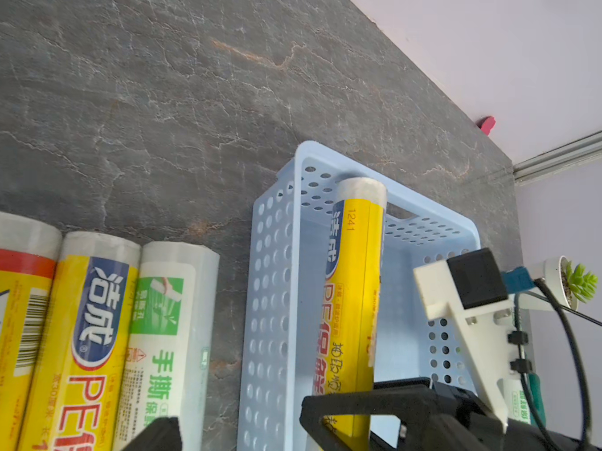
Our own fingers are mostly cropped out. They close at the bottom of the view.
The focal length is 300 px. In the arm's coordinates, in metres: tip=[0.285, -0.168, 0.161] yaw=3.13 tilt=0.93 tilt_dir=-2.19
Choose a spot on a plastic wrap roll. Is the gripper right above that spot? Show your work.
Plastic wrap roll: pixel (165, 384)
Where the gripper would land: (192, 393)
Gap right in the image ~ -0.016 m
Gap up in the image ~ 0.006 m
Image right, in the arm's axes = (cos(yaw), sin(yaw)) = (cos(3.13), sin(3.13)) = (-1.000, 0.012)
Image up, in the arm's axes = (-sin(yaw), cos(yaw)) = (-0.012, -1.000)
Move = gap right * image right + gap up * image up = -0.016 * (-1.000, 0.012) + 0.006 * (-0.012, -1.000) = (0.016, -0.006) m
New position = tip + move = (0.285, -0.168) + (0.016, -0.006) = (0.301, -0.174) m
Distance to move = sqrt(0.016**2 + (-0.006)**2) = 0.017 m
Lined up (within 0.02 m)? 0.017 < 0.02, so yes
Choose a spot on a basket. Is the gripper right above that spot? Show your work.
Basket: pixel (426, 232)
Where the gripper would land: (192, 393)
Gap right in the image ~ 0.236 m
Gap up in the image ~ 0.135 m
Image right, in the arm's axes = (cos(yaw), sin(yaw)) = (cos(3.13), sin(3.13)) = (-1.000, 0.012)
Image up, in the arm's axes = (-sin(yaw), cos(yaw)) = (-0.012, -1.000)
Move = gap right * image right + gap up * image up = 0.236 * (-1.000, 0.012) + 0.135 * (-0.012, -1.000) = (-0.238, -0.132) m
New position = tip + move = (0.285, -0.168) + (-0.238, -0.132) = (0.047, -0.300) m
Distance to move = sqrt((-0.238)**2 + (-0.132)**2) = 0.272 m
Lined up (within 0.02 m)? 0.272 >= 0.02, so no
